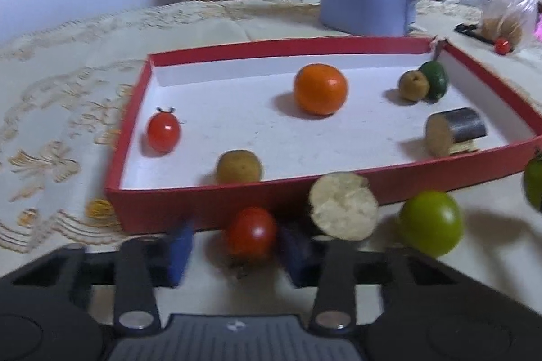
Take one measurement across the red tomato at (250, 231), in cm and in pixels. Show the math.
Actual span ≈ 2.5 cm
Edges: (250, 207), (250, 260)
Span in the image = 260 - 207 = 53 px
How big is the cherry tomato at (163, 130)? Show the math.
Actual span ≈ 3.0 cm
Edges: (163, 110), (163, 153)
Span in the image = 153 - 110 = 43 px
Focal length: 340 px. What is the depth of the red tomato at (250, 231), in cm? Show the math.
Distance from the camera = focal length · actual span / span in the image = 340 · 2.5 / 53 = 16.0 cm
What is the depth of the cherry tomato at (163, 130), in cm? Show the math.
Distance from the camera = focal length · actual span / span in the image = 340 · 3.0 / 43 = 23.7 cm
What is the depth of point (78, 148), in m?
0.242
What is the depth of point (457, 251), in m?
0.145
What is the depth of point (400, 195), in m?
0.171
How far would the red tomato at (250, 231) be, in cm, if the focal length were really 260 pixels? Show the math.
Distance from the camera = focal length · actual span / span in the image = 260 · 2.5 / 53 = 12.3 cm
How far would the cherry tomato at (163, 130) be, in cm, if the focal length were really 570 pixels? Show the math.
Distance from the camera = focal length · actual span / span in the image = 570 · 3.0 / 43 = 39.8 cm
